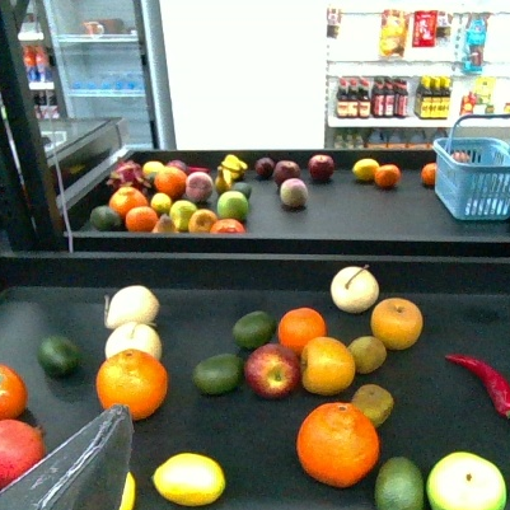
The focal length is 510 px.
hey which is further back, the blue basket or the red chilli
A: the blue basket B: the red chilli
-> A
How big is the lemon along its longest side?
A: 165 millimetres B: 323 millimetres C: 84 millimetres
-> C
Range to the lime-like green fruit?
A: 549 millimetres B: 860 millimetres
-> A
